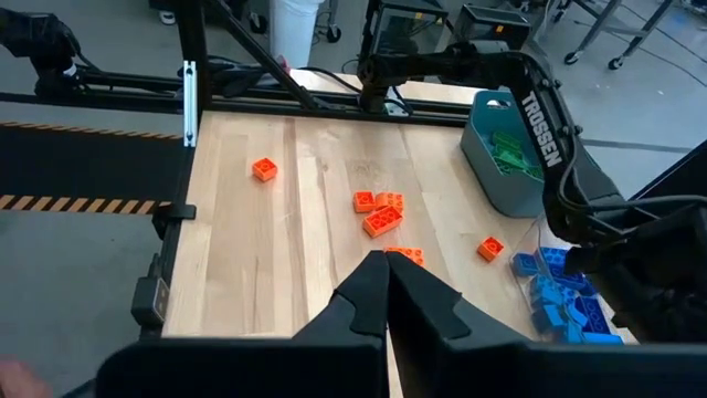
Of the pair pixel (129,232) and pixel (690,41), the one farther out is pixel (690,41).
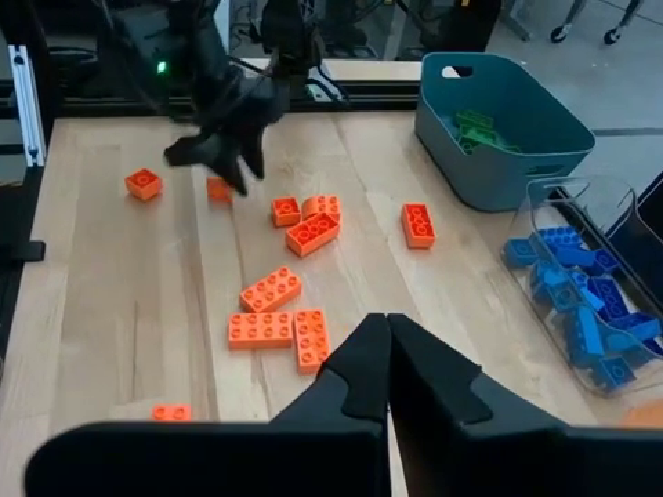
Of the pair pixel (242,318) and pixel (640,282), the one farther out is pixel (640,282).
